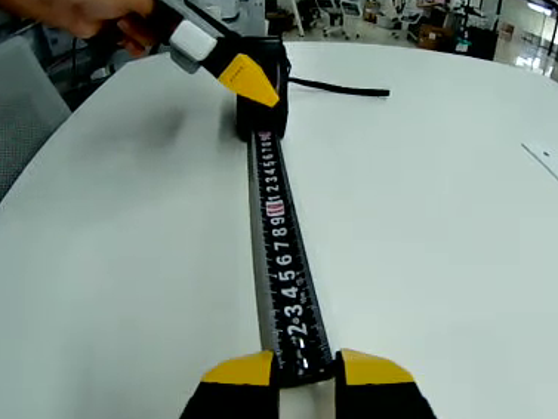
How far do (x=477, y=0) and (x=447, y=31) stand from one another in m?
1.401

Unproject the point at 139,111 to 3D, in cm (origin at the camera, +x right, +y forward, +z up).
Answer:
(-17.3, 34.6, 11.8)

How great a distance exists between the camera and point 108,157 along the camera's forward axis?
270mm

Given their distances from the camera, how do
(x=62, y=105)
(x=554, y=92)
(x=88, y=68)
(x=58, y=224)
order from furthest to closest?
(x=88, y=68)
(x=554, y=92)
(x=62, y=105)
(x=58, y=224)

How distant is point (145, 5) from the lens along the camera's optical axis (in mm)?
189

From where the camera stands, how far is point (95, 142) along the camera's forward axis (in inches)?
11.60

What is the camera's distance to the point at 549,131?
1.077 ft

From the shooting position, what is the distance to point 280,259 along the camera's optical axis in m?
0.154

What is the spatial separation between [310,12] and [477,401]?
4883 mm

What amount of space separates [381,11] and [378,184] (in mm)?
5466

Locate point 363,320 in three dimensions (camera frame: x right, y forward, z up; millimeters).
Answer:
(42, 148, -57)

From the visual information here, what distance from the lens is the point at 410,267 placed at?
0.562ft

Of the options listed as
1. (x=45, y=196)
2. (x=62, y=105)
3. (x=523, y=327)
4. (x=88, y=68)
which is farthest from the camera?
(x=88, y=68)

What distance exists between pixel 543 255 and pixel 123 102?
0.492m

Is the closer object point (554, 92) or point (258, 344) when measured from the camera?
point (258, 344)

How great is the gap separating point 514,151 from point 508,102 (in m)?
0.199

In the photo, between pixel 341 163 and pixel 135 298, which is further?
pixel 341 163

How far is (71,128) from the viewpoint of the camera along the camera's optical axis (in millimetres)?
331

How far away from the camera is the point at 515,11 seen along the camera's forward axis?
11.459 feet

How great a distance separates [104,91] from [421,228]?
491 millimetres

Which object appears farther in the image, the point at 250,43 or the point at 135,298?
the point at 250,43

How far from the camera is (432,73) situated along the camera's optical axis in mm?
464

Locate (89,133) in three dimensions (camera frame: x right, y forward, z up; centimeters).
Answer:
(-22.4, 31.2, 8.6)
